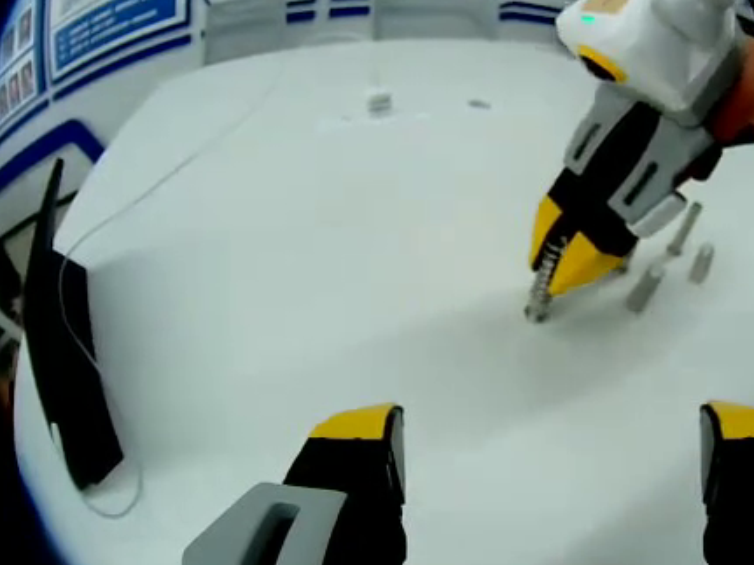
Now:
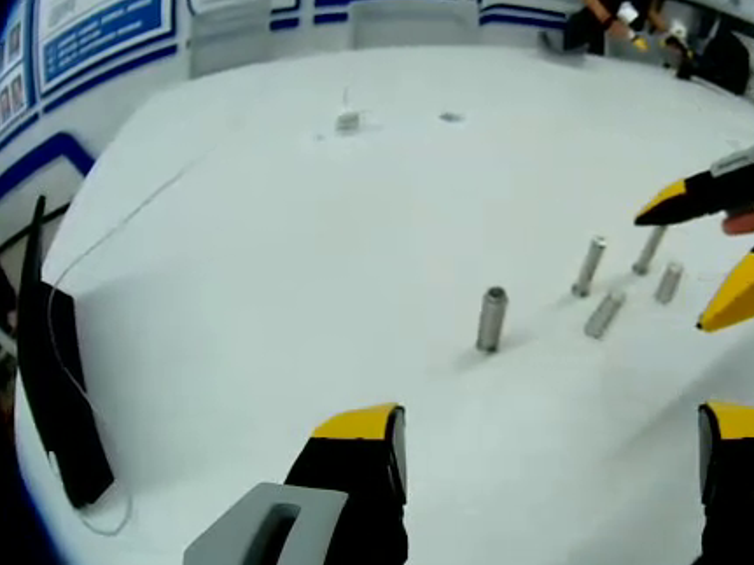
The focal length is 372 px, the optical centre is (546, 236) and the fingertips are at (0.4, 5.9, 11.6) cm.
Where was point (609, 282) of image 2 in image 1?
[647, 260]
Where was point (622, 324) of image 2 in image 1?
[659, 301]
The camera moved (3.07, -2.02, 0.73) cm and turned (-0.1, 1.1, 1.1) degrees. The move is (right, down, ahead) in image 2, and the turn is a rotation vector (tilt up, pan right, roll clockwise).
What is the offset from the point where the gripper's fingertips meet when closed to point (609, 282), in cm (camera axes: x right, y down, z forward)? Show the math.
In image 1: (647, 260)
Lens distortion: small
Without the rotation = (647, 260) rotated by (0.1, -1.1, -1.1) degrees = (640, 257)
Parallax in x = 640 - 609 = 31 px
Pixels from centre = 640 - 546 = 94 px
Depth = (focal length × move right - pixels from centre × move ahead) / parallax = (372 × 3.07 - 94 × 0.73) / 31 = (1142.04 - 68.62) / 31 = 1073.42 / 31 = 34.6 cm
Right of the camera ≈ 6.0 cm
Down from the camera ≈ 4.4 cm
Offset = (right, down, depth) - fingertips = (6.0, 4.4, 34.6) - (0.4, 5.9, 11.6) = (5.6, -1.5, 23.0) cm
Between the fingers? no
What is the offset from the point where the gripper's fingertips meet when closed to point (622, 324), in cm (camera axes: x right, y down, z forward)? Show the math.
In image 1: (659, 301)
Lens distortion: too large to triangulate
Estimated depth ≈ 30.1 cm
Right of the camera ≈ 6.4 cm
Down from the camera ≈ 7.4 cm
Offset = (right, down, depth) - fingertips = (6.4, 7.4, 30.1) - (0.4, 5.9, 11.6) = (6.0, 1.5, 18.5) cm
Between the fingers? no
